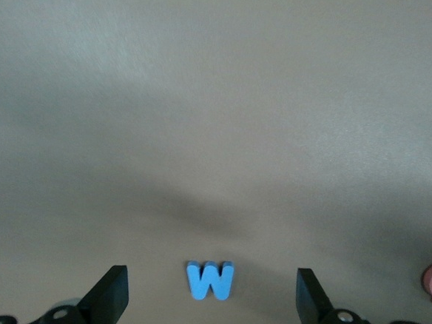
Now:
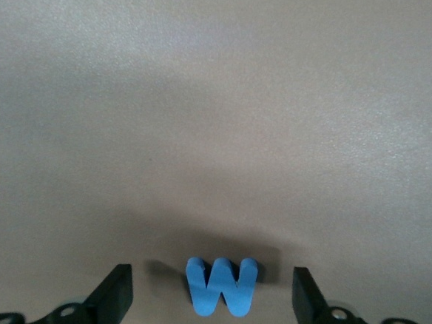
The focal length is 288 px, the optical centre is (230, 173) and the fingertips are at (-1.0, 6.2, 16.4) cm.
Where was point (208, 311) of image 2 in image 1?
[200, 296]
